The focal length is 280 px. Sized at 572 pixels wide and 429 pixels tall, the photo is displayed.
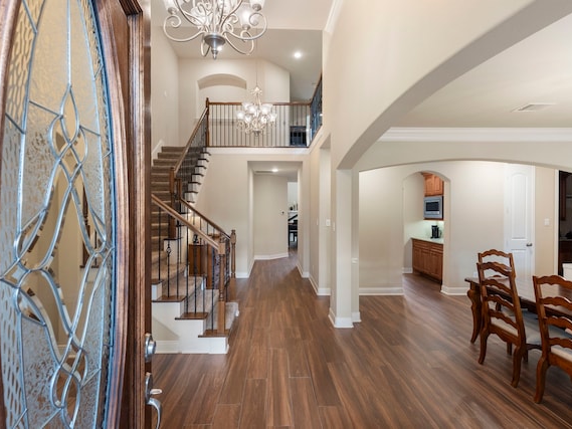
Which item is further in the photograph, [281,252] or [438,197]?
[281,252]

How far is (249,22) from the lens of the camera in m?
2.60

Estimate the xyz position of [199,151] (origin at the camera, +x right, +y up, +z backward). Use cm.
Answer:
(-196, 143, -635)

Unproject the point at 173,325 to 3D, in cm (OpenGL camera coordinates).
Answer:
(-120, -117, -297)

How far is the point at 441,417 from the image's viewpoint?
2110 millimetres

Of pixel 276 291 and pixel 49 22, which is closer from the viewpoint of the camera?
pixel 49 22

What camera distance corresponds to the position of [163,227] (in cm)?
439

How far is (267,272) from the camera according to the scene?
6.92 meters

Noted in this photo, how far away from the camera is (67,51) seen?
1.78ft

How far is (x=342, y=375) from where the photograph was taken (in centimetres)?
261

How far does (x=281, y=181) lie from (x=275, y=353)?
6.72 meters

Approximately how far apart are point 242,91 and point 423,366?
8221 mm

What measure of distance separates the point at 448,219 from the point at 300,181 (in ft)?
11.1

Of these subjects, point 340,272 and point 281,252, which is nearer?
point 340,272

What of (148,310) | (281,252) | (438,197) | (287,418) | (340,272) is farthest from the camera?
(281,252)

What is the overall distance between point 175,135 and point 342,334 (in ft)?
21.3

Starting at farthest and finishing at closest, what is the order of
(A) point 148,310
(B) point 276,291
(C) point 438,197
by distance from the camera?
(C) point 438,197 → (B) point 276,291 → (A) point 148,310

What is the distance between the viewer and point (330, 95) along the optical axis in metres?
4.07

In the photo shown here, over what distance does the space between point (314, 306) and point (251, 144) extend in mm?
5217

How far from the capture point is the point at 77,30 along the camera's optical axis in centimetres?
57

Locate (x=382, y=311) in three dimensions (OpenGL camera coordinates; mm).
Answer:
(1454, -1473, -4318)

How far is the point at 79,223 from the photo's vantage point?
585 mm

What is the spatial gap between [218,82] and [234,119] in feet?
4.23
